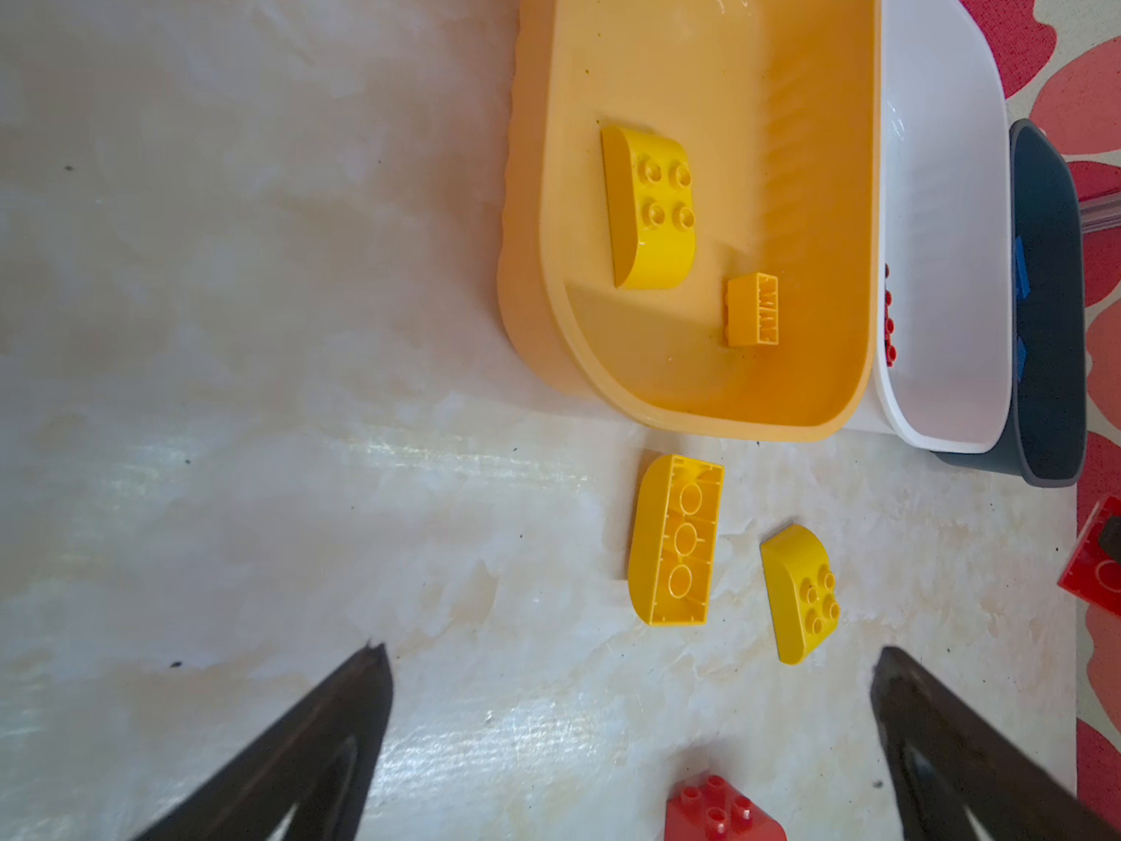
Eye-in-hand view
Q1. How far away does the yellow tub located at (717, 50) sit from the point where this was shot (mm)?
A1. 260

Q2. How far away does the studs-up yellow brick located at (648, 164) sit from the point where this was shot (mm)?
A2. 201

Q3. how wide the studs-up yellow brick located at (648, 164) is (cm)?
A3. 3.7

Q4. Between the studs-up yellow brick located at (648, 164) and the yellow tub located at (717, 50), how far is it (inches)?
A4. 4.2

